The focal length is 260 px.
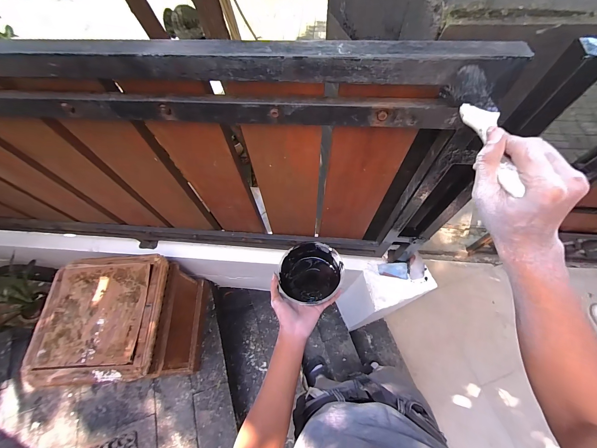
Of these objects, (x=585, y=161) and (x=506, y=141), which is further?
(x=585, y=161)

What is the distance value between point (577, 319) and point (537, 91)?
294mm

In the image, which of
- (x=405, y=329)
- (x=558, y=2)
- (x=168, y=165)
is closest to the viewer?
(x=558, y=2)

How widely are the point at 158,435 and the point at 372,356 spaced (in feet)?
3.815

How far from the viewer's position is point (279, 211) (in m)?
0.752

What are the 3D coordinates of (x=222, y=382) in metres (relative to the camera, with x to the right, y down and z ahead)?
(-0.333, 0.691, 1.143)

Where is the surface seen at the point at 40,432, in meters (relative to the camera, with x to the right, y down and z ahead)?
(-1.079, 0.873, 1.096)

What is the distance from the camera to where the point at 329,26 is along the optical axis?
2.102 feet

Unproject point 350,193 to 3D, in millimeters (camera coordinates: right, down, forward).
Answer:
(123, -71, 616)

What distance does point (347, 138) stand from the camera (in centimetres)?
44.7

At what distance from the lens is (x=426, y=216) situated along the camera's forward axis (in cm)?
73.4

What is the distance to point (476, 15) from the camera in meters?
0.336

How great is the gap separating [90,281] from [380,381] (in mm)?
962

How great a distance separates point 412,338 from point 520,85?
175.8cm

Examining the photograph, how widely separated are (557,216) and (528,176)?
5.0 cm

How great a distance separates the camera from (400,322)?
178.9 cm

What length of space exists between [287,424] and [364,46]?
0.592 m

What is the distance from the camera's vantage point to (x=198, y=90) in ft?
1.303

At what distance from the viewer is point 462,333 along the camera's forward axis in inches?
68.60

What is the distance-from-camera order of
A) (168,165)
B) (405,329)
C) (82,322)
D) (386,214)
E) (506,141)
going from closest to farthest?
1. (506,141)
2. (168,165)
3. (386,214)
4. (82,322)
5. (405,329)

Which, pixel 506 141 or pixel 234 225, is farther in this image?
pixel 234 225

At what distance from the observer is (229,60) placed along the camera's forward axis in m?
0.326

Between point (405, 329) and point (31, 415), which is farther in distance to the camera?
point (405, 329)
